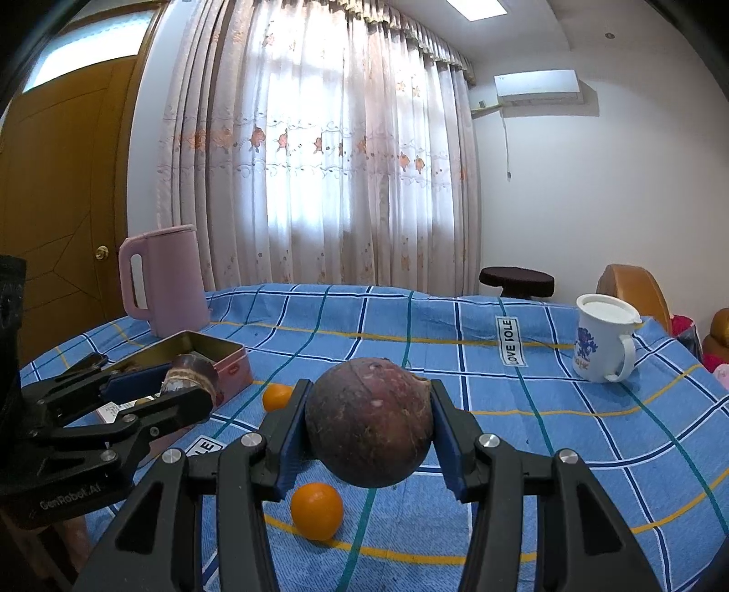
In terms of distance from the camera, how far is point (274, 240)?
1.21 meters

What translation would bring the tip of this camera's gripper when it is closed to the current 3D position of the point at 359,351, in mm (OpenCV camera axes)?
(-12, 17, 269)

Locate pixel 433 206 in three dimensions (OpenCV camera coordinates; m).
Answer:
(0.505, -0.815, 1.969)

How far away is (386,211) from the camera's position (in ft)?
5.18

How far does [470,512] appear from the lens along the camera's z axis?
146mm

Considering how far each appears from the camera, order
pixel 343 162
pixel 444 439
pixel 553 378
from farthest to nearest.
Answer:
1. pixel 343 162
2. pixel 553 378
3. pixel 444 439

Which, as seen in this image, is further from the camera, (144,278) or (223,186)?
(223,186)

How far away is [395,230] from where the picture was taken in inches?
66.03

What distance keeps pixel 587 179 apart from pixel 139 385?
2658 mm

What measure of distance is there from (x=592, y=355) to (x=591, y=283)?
218.1 cm

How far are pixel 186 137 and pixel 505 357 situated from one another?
1.26m

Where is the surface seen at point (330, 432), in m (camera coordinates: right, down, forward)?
(-0.012, 0.038, 0.083)

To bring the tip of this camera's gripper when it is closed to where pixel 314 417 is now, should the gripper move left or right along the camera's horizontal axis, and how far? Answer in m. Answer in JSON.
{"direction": "left", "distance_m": 0.019}

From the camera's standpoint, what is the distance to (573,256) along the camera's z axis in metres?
1.83

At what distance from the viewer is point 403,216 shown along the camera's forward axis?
170.4cm

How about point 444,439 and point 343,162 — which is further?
point 343,162

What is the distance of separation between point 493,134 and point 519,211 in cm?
78.8

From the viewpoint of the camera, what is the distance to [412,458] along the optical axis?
0.08 m

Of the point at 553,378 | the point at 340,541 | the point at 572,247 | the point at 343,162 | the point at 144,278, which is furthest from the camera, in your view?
the point at 572,247

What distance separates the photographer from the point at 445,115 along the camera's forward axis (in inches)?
70.30

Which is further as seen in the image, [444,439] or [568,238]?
[568,238]

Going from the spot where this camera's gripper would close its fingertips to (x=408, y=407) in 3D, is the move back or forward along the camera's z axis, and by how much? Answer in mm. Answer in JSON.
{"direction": "back", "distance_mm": 42}

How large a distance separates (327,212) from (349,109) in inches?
25.20

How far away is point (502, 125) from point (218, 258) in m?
2.55

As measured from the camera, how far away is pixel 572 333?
1.151 ft

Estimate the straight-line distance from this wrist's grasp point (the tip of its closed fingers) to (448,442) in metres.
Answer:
0.06

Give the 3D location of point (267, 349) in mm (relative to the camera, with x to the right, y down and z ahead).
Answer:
(-152, 55, 406)
